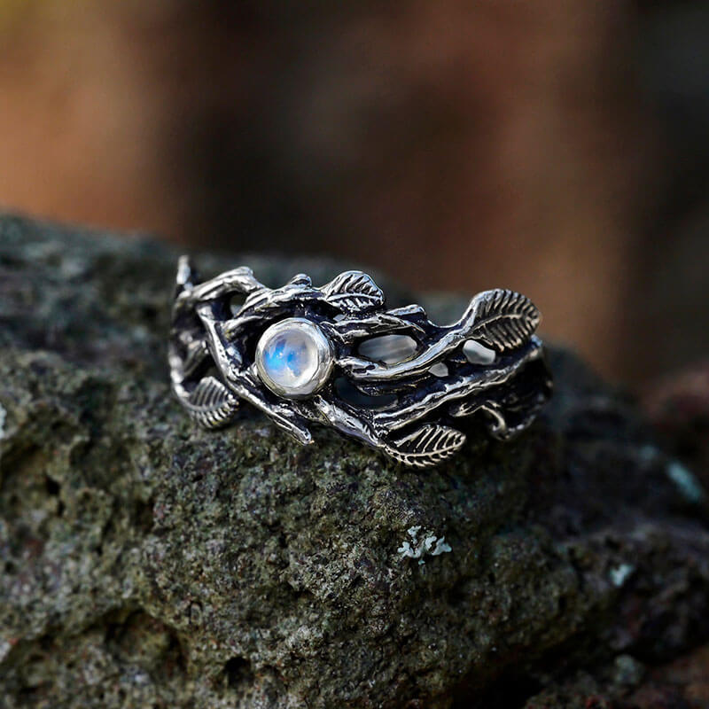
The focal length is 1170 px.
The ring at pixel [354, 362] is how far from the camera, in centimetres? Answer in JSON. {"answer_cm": 6.5}
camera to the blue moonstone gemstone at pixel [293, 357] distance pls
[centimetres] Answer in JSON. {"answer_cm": 6.5}
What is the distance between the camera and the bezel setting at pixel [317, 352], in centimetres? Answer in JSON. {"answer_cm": 6.4}
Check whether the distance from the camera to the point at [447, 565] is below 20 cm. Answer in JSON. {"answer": true}
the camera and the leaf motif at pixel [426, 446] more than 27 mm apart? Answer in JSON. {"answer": true}
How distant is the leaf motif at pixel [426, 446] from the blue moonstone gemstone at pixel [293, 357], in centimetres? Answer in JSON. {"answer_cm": 0.9}
